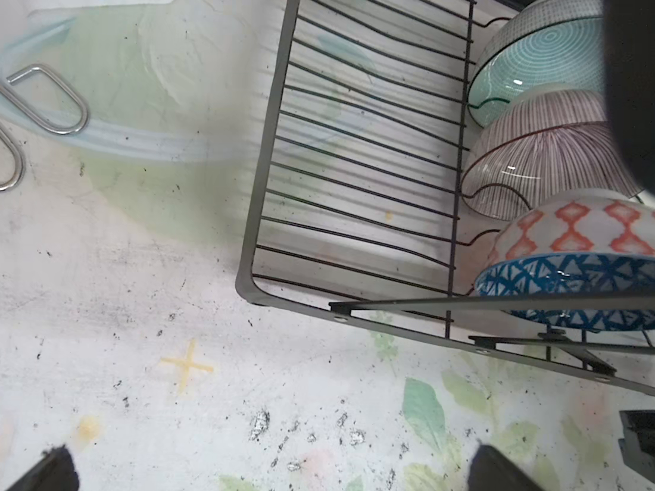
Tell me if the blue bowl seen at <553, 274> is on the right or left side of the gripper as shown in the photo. Right
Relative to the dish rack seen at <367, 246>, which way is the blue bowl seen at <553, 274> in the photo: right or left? Right
